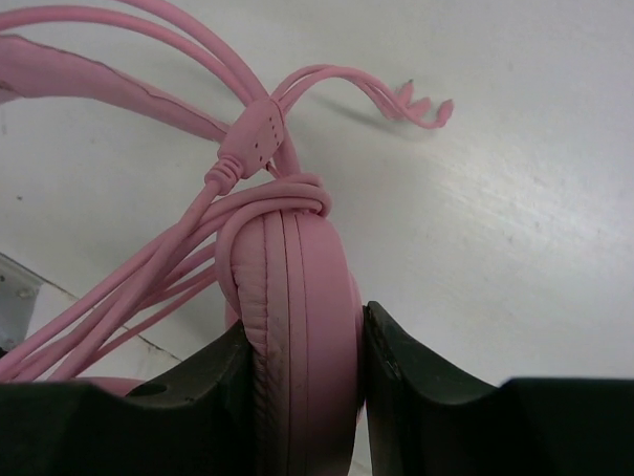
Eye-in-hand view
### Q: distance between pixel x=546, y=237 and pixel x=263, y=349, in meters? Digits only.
0.249

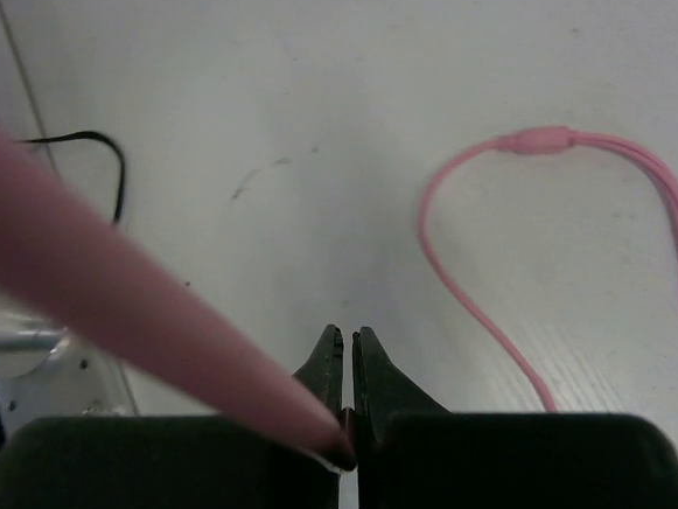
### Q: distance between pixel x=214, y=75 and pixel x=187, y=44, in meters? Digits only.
0.033

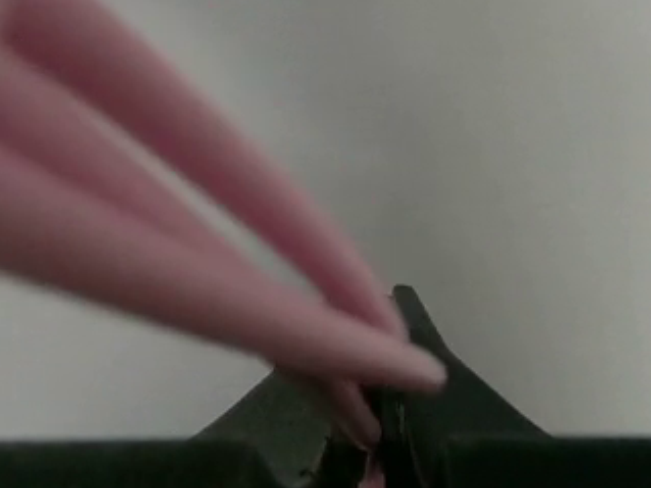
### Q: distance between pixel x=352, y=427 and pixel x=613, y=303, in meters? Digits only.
0.083

